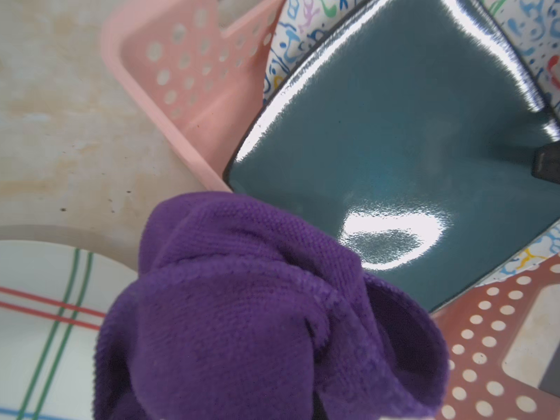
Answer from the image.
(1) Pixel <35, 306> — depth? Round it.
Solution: It's about 13 cm away.
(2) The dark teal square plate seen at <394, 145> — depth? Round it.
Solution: It's about 15 cm away.
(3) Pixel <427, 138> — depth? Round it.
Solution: It's about 15 cm away.
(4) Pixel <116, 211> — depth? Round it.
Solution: It's about 15 cm away.
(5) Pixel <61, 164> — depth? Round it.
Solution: It's about 15 cm away.
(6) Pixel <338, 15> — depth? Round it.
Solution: It's about 14 cm away.
